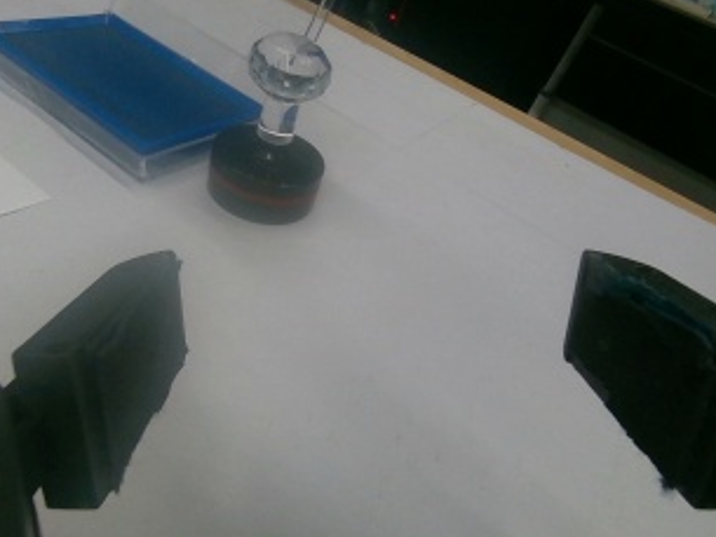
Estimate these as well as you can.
### Which is closer: the point at (519, 127), the point at (268, 55)?
A: the point at (268, 55)
B: the point at (519, 127)
A

### How far is the point at (698, 404) from where the picture was taken?
A: 195 millimeters
B: 69 millimeters
C: 116 millimeters
D: 328 millimeters
B

### Which one is more in the foreground, the point at (545, 369) or the point at (639, 310)?
A: the point at (639, 310)
B: the point at (545, 369)
A

### distance from camera to the point at (665, 193)?
A: 442 millimeters
B: 1639 millimeters
C: 851 millimeters
A

### Camera-to-point at (327, 125) range?
A: 325 millimeters
B: 501 millimeters
A

### Distance, the point at (519, 127) to the point at (665, 193)?
A: 59 millimeters
B: 137 millimeters
C: 90 millimeters
D: 39 millimeters
B

